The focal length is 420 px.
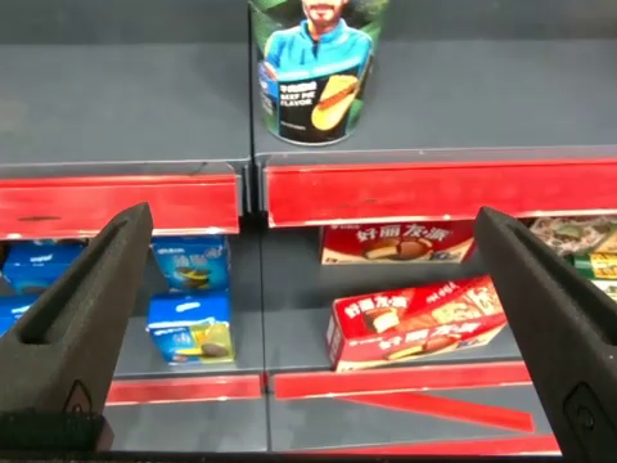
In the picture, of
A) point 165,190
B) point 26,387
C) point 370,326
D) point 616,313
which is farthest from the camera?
point 370,326

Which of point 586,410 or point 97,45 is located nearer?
point 586,410

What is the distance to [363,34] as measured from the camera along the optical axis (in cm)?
22.1

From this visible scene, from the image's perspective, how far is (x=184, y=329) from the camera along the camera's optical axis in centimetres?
48.0

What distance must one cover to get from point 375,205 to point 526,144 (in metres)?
0.10

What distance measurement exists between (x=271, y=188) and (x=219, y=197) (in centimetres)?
3.3

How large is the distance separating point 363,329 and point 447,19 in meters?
0.33

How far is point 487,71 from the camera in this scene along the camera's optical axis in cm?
32.2

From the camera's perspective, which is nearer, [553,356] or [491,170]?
[553,356]

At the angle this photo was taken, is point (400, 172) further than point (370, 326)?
No

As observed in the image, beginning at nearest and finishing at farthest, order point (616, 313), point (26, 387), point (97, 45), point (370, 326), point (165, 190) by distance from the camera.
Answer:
1. point (26, 387)
2. point (616, 313)
3. point (165, 190)
4. point (97, 45)
5. point (370, 326)

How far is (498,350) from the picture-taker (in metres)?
0.60

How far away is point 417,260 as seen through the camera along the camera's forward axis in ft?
2.22

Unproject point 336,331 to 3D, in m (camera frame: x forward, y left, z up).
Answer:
(0.530, -0.034, -0.125)

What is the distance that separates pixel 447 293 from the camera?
0.54 meters

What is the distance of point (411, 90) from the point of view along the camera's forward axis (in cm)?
30.5

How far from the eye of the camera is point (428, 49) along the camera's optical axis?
0.34 metres

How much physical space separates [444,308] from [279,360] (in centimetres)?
22.9

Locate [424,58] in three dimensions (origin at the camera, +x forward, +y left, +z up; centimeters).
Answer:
(32.9, -9.0, 13.4)

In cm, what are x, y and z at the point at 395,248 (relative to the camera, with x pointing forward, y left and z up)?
(64.8, -13.1, -2.6)

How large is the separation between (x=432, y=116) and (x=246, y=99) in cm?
12.8

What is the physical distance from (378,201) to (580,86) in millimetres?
178

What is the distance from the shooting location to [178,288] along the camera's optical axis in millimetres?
557
